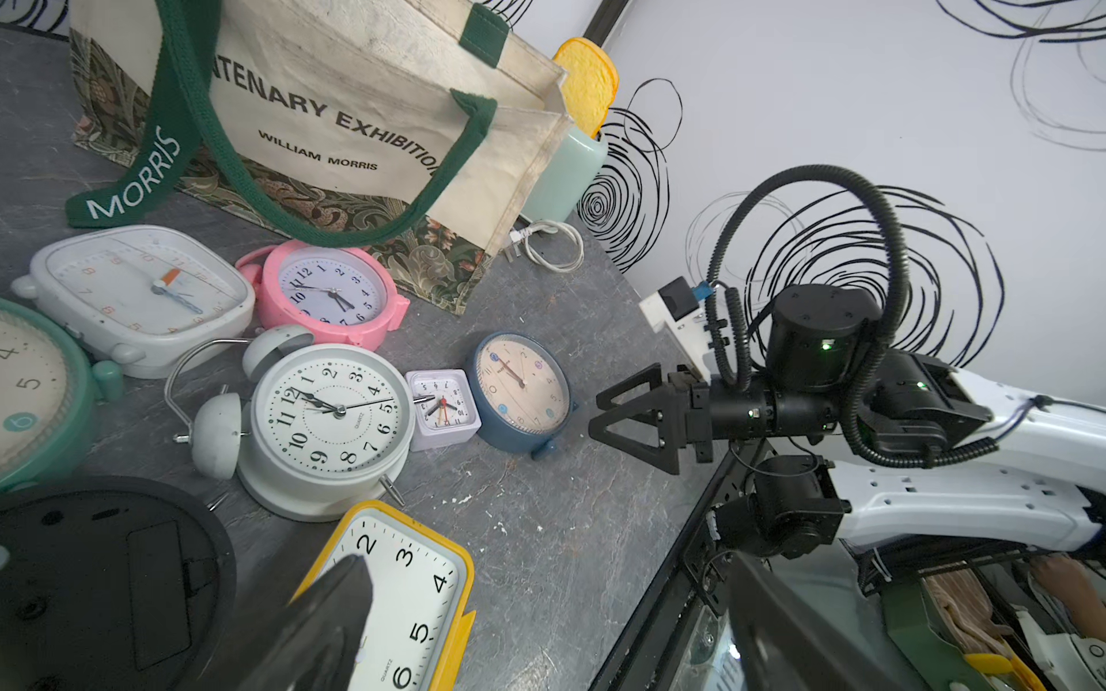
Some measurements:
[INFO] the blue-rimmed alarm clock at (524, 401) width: 12 centimetres
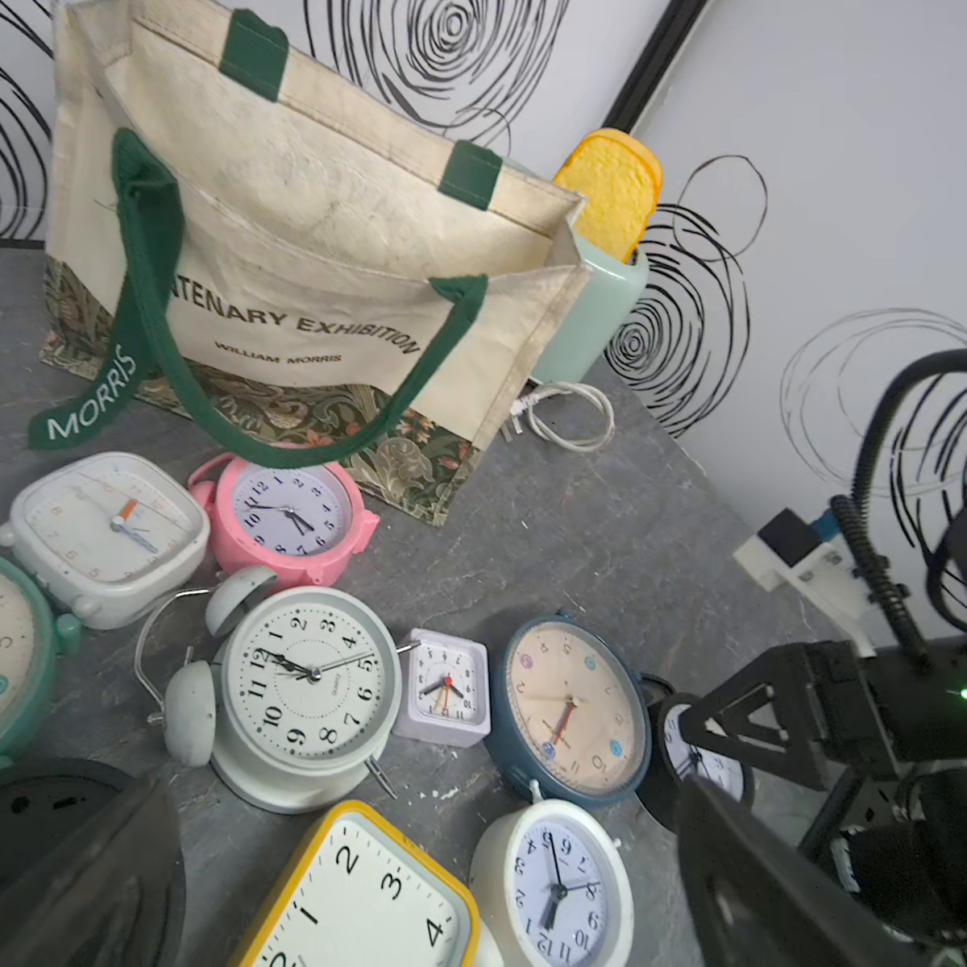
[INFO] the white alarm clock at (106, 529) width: 10 centimetres
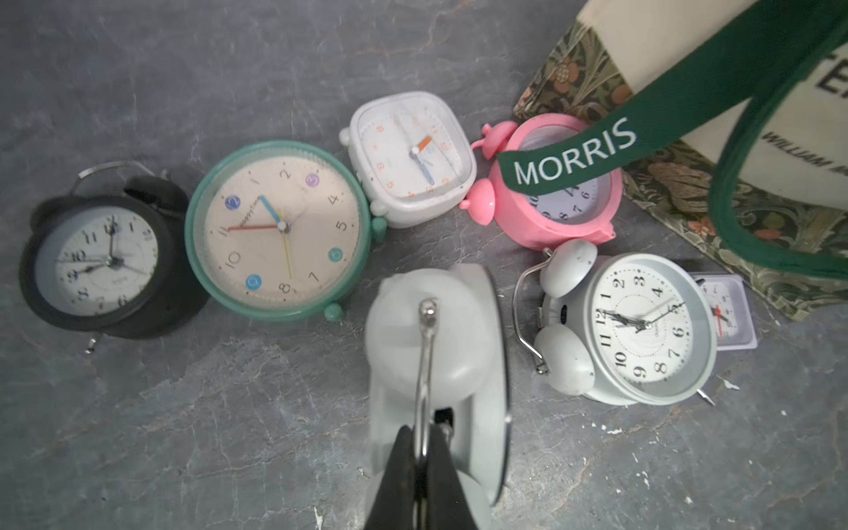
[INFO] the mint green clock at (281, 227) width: 13 centimetres
